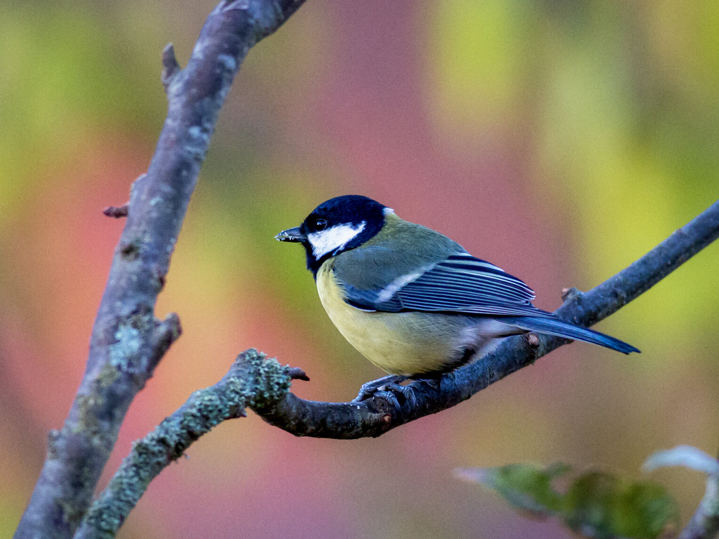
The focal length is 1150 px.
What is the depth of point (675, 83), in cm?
48.1
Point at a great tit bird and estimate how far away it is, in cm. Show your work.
Location: (416, 292)
Edge pixels: (278, 235), (639, 352)
Span in the image = sqrt((639 - 278)^2 + (352 - 235)^2) = 379 px
Actual span ≈ 13.3 cm
Distance from the camera = focal length * actual span / span in the image = 1150 * 13.3 / 379 = 40.4 cm
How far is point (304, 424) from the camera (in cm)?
30.3
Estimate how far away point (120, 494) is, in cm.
26.1
